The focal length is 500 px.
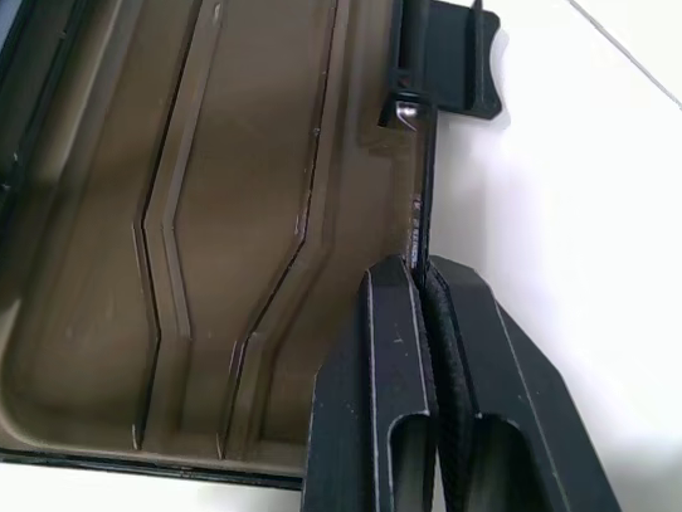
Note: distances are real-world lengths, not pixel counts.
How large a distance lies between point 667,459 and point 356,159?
97mm

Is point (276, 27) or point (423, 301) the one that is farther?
point (276, 27)

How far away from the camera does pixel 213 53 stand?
0.119 meters

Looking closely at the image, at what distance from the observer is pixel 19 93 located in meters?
0.106

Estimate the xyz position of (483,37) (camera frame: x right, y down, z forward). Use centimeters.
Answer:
(3.9, -6.0, 13.5)

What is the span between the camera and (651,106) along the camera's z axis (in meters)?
0.155

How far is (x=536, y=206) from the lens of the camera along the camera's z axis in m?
0.133

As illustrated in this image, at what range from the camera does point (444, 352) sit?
67 mm

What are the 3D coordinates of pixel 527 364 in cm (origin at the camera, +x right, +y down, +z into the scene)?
(2.4, 1.4, 6.4)

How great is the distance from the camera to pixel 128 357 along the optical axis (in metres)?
0.090

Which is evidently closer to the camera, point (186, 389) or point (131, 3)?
point (186, 389)

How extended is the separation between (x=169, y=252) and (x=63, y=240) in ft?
0.070

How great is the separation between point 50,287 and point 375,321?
0.213ft

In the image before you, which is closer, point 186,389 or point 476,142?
point 186,389

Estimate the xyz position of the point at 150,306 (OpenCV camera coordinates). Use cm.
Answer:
(-3.6, 0.9, 9.4)

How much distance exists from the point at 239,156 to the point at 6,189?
47 mm

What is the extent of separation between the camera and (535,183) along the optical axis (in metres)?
0.135

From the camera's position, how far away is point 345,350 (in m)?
0.067

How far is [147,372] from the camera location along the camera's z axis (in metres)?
0.089

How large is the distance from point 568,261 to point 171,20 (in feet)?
0.386

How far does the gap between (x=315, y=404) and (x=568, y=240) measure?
97 mm
